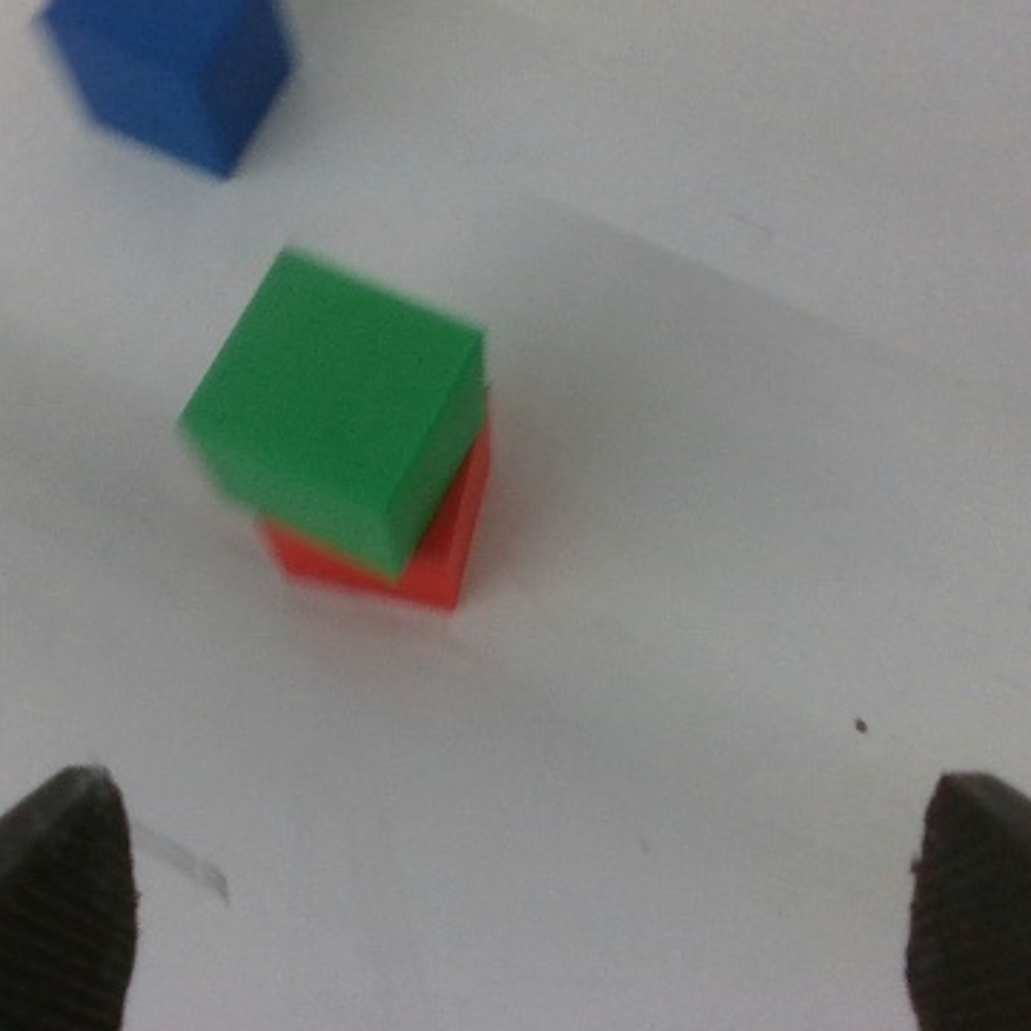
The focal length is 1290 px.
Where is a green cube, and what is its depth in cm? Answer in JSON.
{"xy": [333, 402], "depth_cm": 29.0}
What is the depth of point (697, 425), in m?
0.39
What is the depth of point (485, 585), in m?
0.38
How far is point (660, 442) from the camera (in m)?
0.39
